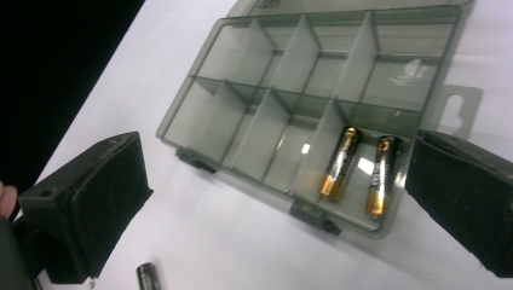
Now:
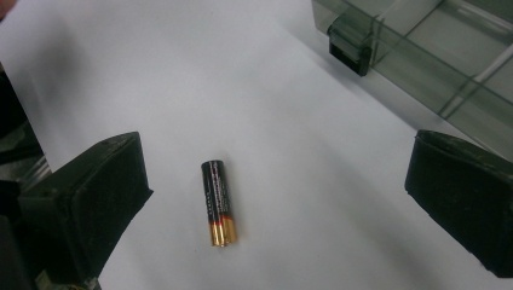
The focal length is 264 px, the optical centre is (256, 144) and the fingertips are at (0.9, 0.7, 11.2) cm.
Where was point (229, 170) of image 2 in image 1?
[158, 267]
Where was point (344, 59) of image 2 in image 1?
[202, 165]
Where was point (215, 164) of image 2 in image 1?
[144, 267]
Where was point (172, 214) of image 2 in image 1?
out of view
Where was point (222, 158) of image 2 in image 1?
[151, 260]
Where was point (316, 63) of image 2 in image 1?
[193, 173]
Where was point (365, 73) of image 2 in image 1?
[217, 170]
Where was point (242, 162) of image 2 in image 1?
[165, 258]
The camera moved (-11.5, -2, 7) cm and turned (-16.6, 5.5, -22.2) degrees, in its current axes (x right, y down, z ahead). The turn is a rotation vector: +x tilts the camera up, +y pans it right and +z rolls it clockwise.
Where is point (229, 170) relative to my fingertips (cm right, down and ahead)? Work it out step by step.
In image 1: (158, 267)
Lens distortion: small
Without the rotation = (158, 267) rotated by (16.6, -5.5, 22.2) degrees = (111, 140)
Parallax in x = 111 - 229 = -118 px
Pixels from centre = 111 - 256 = -145 px
Depth = (focal length · move right - pixels from centre · move ahead) / parallax = (264 · (-11.5) - (-145) · 7) / (-118) = (-3036 - (-1015)) / (-118) = -2021 / (-118) = 17.1 cm
Right of the camera = (x - centre x) · depth / focal length = (229 - 256) · 17.1 / 264 = -1.7 cm
Down from the camera = (y - centre y) · depth / focal length = (170 - 144) · 17.1 / 264 = 1.7 cm
From the fingertips = (right, down, depth) - fingertips = (-1.7, 1.7, 17.1) - (0.9, 0.7, 11.2) = (-2.6, 1.0, 5.9) cm
Between the fingers? no
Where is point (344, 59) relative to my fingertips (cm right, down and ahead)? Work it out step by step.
In image 1: (202, 165)
Lens distortion: small
Without the rotation = (202, 165) rotated by (16.6, -5.5, 22.2) degrees = (184, 60)
Parallax in x = 184 - 344 = -160 px
Pixels from centre = 184 - 256 = -72 px
Depth = (focal length · move right - pixels from centre · move ahead) / parallax = (264 · (-11.5) - (-72) · 7) / (-160) = (-3036 - (-504)) / (-160) = -2532 / (-160) = 15.8 cm
Right of the camera = (x - centre x) · depth / focal length = (344 - 256) · 15.8 / 264 = 5.3 cm
Down from the camera = (y - centre y) · depth / focal length = (59 - 144) · 15.8 / 264 = -5.1 cm
From the fingertips = (right, down, depth) - fingertips = (5.3, -5.1, 15.8) - (0.9, 0.7, 11.2) = (4.4, -5.8, 4.6) cm
Between the fingers? no
